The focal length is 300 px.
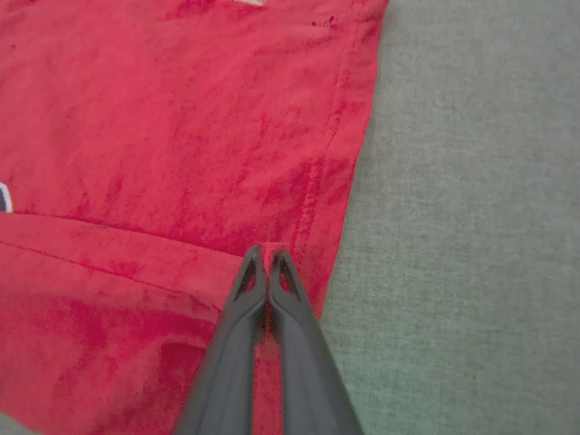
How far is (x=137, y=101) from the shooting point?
13.6 centimetres

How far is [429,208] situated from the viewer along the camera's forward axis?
12.6cm

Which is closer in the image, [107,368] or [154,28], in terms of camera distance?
[107,368]

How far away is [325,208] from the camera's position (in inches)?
4.76

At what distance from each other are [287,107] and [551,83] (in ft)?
0.42

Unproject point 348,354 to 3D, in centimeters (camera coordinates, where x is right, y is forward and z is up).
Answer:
(2.2, 11.2, -5.1)

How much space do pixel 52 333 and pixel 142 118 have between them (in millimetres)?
98

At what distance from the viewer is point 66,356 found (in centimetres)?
10.6

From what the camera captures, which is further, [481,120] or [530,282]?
[481,120]

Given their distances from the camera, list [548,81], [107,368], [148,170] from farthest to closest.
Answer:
[548,81]
[148,170]
[107,368]

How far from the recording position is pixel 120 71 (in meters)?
0.14

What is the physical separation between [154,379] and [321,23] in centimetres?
17.3

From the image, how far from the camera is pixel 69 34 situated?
0.507ft

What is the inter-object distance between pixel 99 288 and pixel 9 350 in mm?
46

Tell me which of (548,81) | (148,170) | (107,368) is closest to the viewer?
(107,368)

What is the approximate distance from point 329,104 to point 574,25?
0.490 feet

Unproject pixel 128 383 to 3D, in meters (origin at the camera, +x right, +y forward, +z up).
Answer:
(-0.058, 0.101, -0.059)

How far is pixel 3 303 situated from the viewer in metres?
0.11

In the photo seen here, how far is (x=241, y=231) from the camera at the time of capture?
118 millimetres

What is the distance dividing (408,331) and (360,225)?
0.04m

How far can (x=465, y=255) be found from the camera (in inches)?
4.76

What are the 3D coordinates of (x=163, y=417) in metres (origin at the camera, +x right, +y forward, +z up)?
(-0.044, 0.100, -0.070)

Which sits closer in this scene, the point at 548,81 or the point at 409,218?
the point at 409,218
